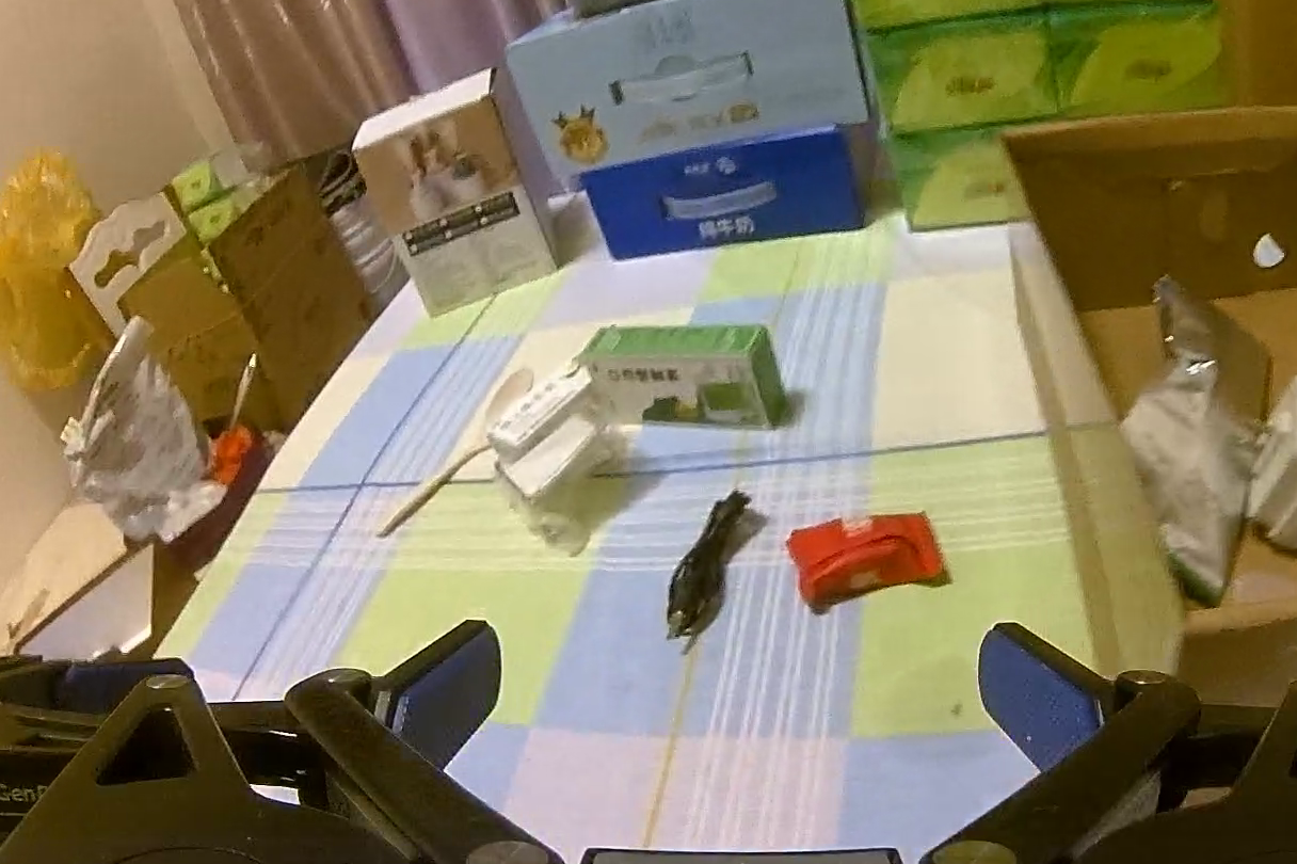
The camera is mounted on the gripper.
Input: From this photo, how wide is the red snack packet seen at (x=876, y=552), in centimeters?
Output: ~3.4cm
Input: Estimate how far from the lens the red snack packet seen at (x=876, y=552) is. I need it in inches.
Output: ~14.1in
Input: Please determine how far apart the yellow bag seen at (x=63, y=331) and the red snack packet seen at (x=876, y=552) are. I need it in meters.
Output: ~1.671m
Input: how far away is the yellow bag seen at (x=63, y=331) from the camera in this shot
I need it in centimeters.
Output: ~117.9cm
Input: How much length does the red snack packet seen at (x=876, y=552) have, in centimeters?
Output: ~6.7cm
